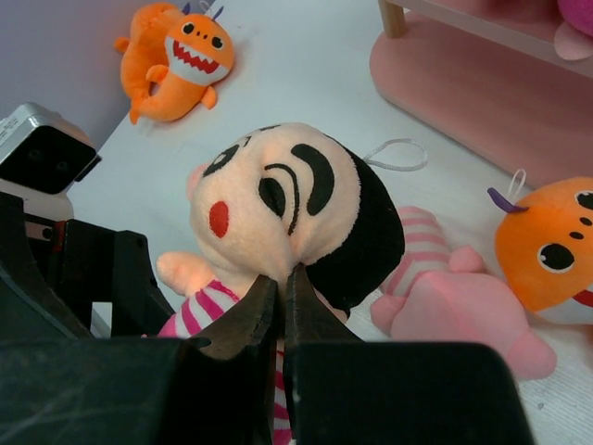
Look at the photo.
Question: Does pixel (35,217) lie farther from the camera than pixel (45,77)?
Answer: nope

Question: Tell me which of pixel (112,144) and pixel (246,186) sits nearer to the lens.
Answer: pixel (246,186)

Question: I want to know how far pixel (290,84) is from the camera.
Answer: 59.6 cm

